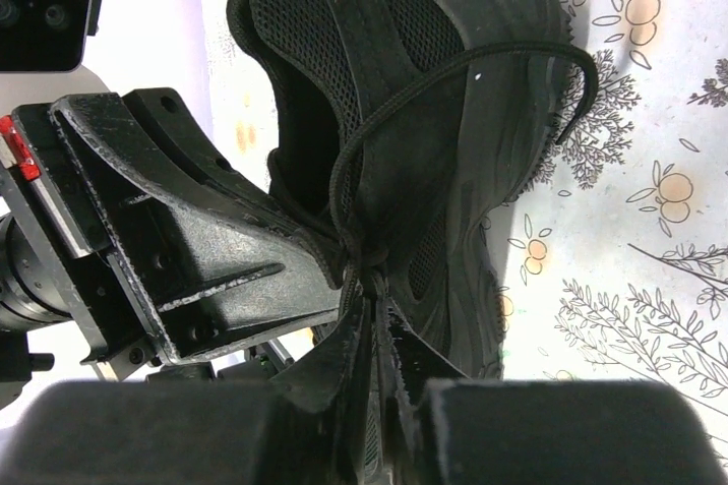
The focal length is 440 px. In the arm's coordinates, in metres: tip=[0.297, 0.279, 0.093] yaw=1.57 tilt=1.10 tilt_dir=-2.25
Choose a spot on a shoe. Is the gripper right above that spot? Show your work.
Shoe: pixel (418, 81)
Going straight down, the gripper lands at: (539, 258)
Error right in the picture ≈ 0.000 m
Error up in the picture ≈ 0.071 m
Picture right, in the arm's axes = (cos(yaw), sin(yaw)) = (cos(1.57), sin(1.57)) = (0.001, 1.000)
Picture up, in the arm's axes = (-sin(yaw), cos(yaw)) = (-1.000, 0.001)
Move = error right * picture right + error up * picture up = 0.000 * (0.001, 1.000) + 0.071 * (-1.000, 0.001) = (-0.071, 0.000) m
Goal = tip + move = (0.297, 0.279) + (-0.071, 0.000) = (0.226, 0.279) m
Length of the move = sqrt((-0.071)^2 + 0.000^2) = 0.071 m
Lined up (within 0.02 m)? 0.071 >= 0.02, so no
